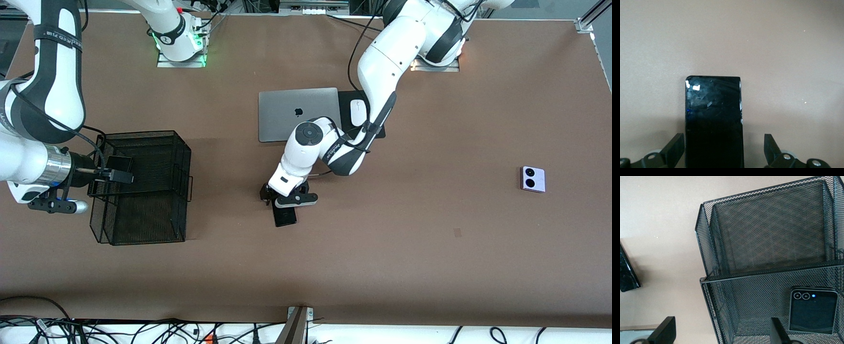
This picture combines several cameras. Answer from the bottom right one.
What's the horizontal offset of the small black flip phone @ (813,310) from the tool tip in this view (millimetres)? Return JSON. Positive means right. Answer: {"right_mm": 141}
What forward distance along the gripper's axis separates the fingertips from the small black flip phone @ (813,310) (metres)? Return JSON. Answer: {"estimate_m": 0.095}
